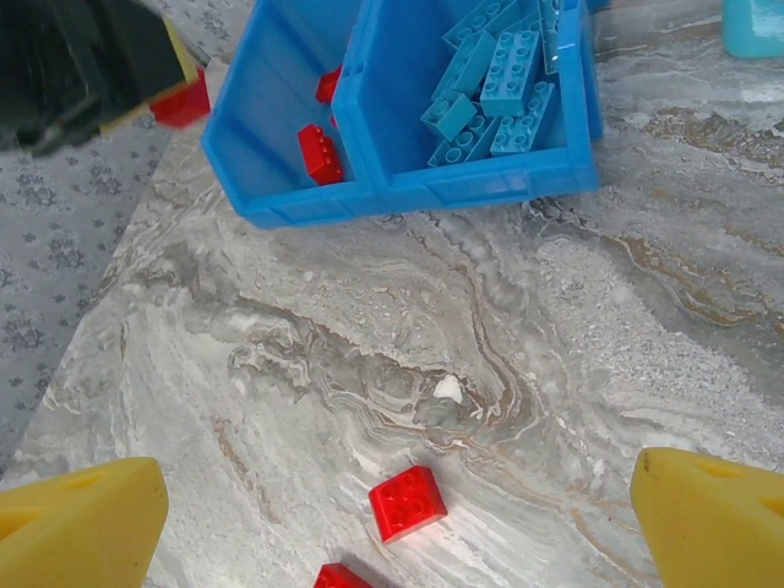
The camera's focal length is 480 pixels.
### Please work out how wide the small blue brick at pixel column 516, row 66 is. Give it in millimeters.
Close to 35 millimeters.

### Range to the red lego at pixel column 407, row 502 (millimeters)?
The depth is 295 millimeters.

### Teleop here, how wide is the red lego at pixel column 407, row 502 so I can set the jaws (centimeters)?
I'd estimate 4.3 centimeters.

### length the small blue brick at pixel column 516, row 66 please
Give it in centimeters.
Roughly 6.8 centimeters.

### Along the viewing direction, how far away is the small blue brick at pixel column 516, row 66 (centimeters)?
Maybe 35.4 centimeters.

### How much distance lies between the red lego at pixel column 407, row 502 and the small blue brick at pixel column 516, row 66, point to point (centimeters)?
About 31.6 centimeters.

